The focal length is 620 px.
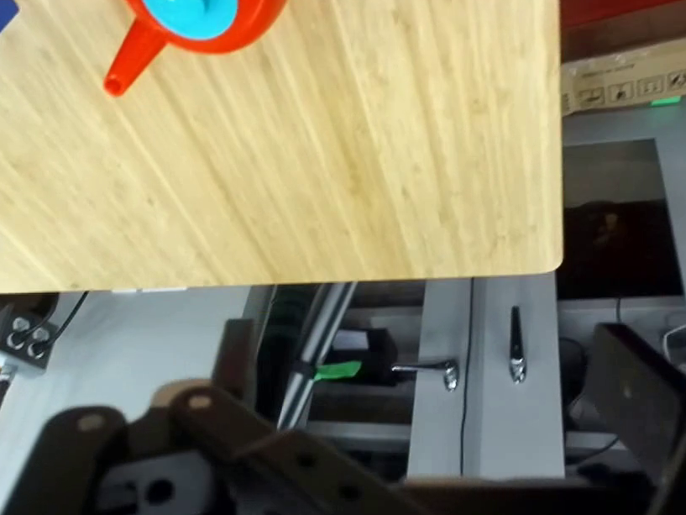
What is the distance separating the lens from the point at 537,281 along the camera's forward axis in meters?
1.094

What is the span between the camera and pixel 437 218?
0.569 metres

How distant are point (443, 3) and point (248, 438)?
0.374 meters

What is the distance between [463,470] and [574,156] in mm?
772

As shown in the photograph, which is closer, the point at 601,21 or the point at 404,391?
the point at 404,391

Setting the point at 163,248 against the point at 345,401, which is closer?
the point at 163,248

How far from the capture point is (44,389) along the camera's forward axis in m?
1.199

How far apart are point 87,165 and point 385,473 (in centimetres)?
73.7

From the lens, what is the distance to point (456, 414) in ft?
3.268

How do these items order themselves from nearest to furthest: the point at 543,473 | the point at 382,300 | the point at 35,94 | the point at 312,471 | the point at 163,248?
the point at 312,471 < the point at 35,94 < the point at 163,248 < the point at 543,473 < the point at 382,300

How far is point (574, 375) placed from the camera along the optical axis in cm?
109.5

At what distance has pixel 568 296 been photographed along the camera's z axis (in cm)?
123.0

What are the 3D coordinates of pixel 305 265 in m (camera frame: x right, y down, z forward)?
(-0.041, 0.009, 0.661)

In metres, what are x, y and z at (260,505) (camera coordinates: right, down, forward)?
(-0.012, 0.037, 0.092)

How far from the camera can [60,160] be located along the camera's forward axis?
0.587 meters

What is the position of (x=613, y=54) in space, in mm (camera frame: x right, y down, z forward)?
(512, -386, 1209)

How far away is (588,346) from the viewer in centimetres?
113.2

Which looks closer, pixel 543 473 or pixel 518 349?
pixel 543 473

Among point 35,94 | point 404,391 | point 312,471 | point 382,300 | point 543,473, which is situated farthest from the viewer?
point 382,300

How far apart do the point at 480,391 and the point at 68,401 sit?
76.8 cm

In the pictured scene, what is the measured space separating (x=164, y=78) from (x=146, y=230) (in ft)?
0.694

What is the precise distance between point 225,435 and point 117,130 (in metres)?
0.498

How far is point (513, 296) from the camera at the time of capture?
1087 mm
